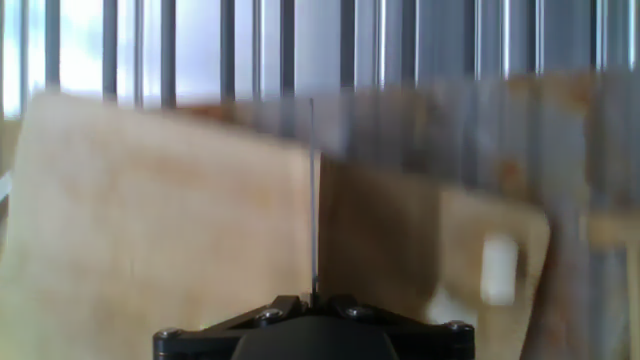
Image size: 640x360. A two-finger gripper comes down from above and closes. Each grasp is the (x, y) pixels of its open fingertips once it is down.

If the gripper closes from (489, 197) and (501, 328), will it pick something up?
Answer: Yes

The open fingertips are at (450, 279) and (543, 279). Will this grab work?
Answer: Yes

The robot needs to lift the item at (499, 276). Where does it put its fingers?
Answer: [[462, 261], [531, 264]]

